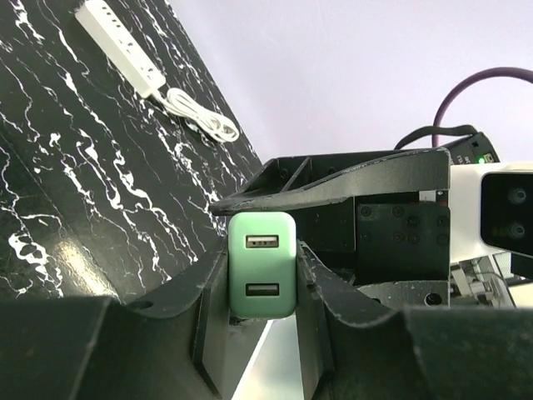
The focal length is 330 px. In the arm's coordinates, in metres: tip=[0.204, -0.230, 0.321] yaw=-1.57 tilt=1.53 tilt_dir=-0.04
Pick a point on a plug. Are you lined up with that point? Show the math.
Plug: pixel (262, 265)
Spot straight below the gripper: (1, 344)
Offset right in the image ~ -0.013 m, ignoring height (the point only appears right of the landing spot because of the viewpoint)
Offset up in the image ~ -0.018 m, ignoring height (the point only appears above the landing spot because of the viewpoint)
Image right, in the arm's axes = (cos(yaw), sin(yaw)) = (cos(-1.57), sin(-1.57)) = (0.001, -1.000)
Image up, in the arm's axes = (-sin(yaw), cos(yaw)) = (1.000, 0.001)
Move = offset right * image right + offset up * image up = -0.013 * (0.001, -1.000) + (-0.018) * (1.000, 0.001) = (-0.018, 0.013) m
Target = tip + move = (0.204, -0.230) + (-0.018, 0.013) = (0.186, -0.217) m
Distance to move = sqrt((-0.018)**2 + 0.013**2) = 0.022 m
Lined up (within 0.02 m)? 0.022 >= 0.02, so no
